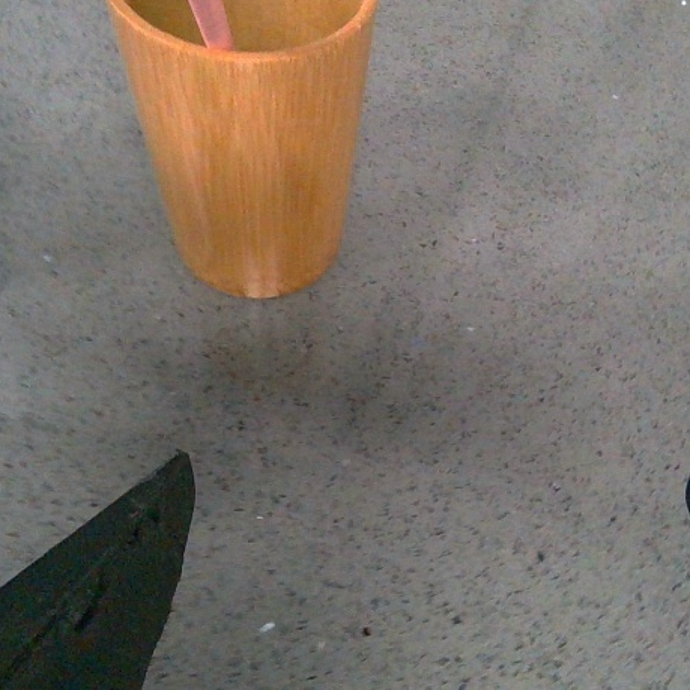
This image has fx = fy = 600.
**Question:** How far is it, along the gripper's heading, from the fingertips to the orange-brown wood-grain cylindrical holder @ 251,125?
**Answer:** Around 4.4 in to go.

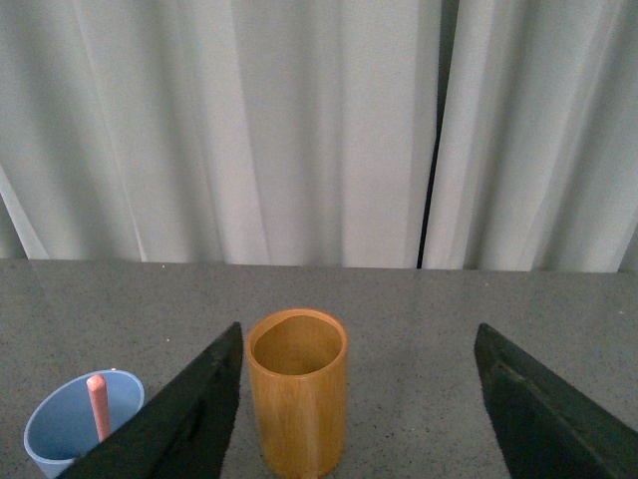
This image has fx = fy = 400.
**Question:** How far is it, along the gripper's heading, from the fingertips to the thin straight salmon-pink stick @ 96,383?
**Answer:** Around 2.4 in to go.

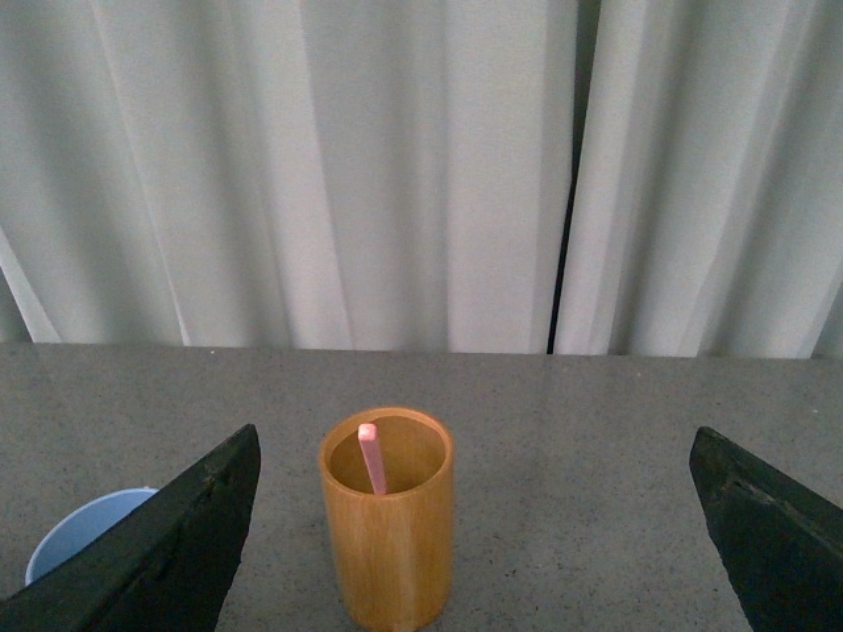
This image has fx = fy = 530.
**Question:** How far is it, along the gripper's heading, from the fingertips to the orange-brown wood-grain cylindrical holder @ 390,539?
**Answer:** Around 4.7 in to go.

